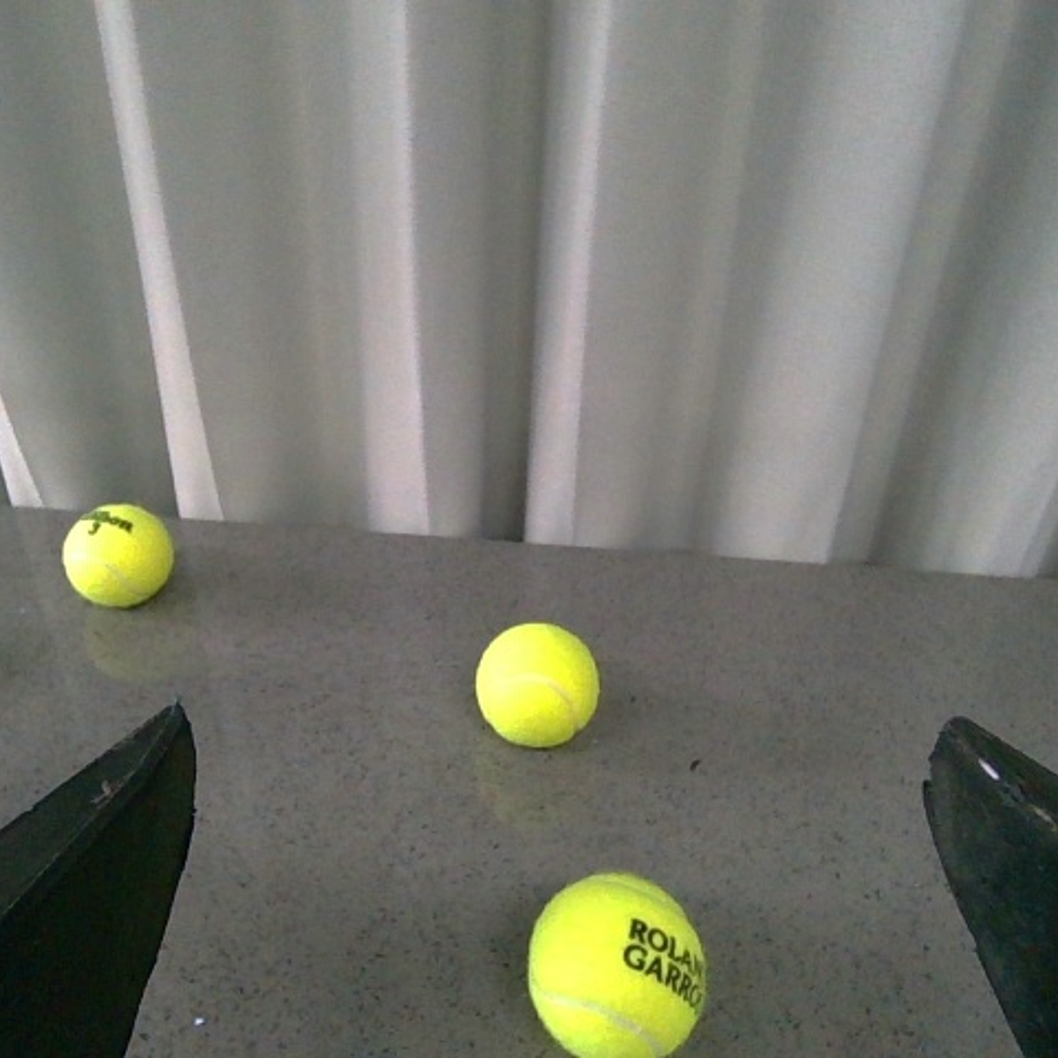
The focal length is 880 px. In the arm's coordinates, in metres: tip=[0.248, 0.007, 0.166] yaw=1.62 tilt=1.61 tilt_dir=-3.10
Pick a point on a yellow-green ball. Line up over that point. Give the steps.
Yellow-green ball: at (534, 682)
Where the gripper would land: below the picture
Error right in the picture ≈ 0.019 m
Error up in the picture ≈ 0.287 m
Picture right, in the arm's axes = (cos(yaw), sin(yaw)) = (cos(1.62), sin(1.62)) = (-0.049, 0.999)
Picture up, in the arm's axes = (-sin(yaw), cos(yaw)) = (-0.999, -0.049)
Move = error right × picture right + error up × picture up = 0.019 × (-0.049, 0.999) + 0.287 × (-0.999, -0.049) = (-0.288, 0.005) m
Target = tip + move = (0.248, 0.007) + (-0.288, 0.005) = (-0.040, 0.012) m
Distance to move = √((-0.288)² + 0.005²) = 0.288 m
Lined up to begin with (within 0.02 m)? 0.288 ≥ 0.02, so no
